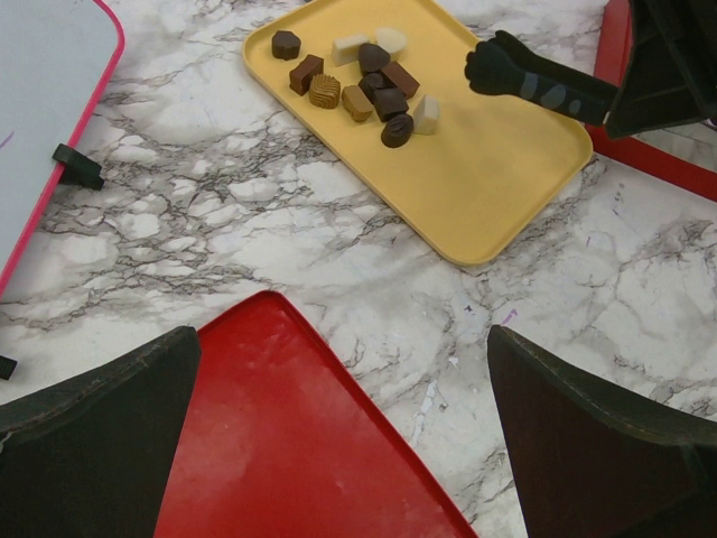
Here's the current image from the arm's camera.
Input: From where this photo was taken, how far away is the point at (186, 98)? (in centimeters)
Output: The depth is 43.3 cm.
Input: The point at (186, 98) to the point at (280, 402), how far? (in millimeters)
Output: Around 280 mm, point to point.
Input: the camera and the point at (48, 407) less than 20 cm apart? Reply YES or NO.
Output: YES.
